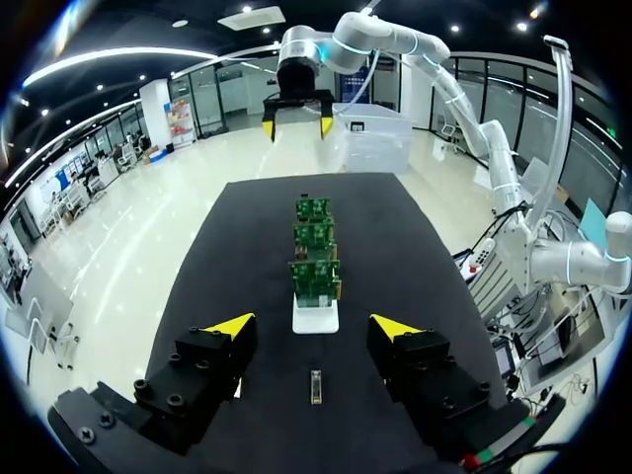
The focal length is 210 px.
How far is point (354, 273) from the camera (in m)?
0.43
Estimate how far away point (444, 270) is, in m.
0.42
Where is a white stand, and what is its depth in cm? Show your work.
Position in the image: (308, 320)
Endpoints: (293, 314), (337, 314)
Span in pixels = 337 - 293 = 44 px
Real span ≈ 7.8 cm
Distance = focal length · real span / span in pixels = 210 · 7.8 / 44 = 37.2 cm
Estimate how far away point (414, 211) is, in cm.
59.6
